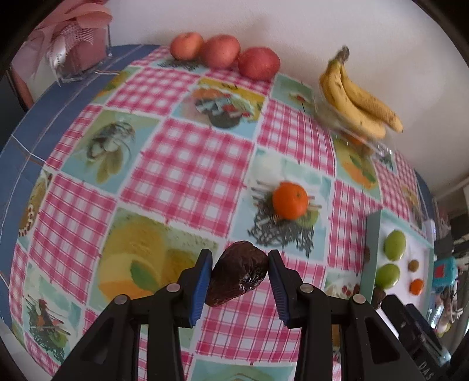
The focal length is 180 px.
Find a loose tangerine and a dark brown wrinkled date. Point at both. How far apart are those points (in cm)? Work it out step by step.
Loose tangerine: at (290, 201), depth ≈ 17.2 cm
Dark brown wrinkled date: at (237, 273), depth ≈ 10.0 cm
Offset across the image ≈ 6.8 cm
Depth offset = 17.2 - 10.0 = 7.2 cm
Total distance = √(offset across the image² + depth offset²) = √(6.8² + 7.2²) = 9.9 cm
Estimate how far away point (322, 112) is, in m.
0.24
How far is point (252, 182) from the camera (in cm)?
20.1
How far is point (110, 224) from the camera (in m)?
0.15
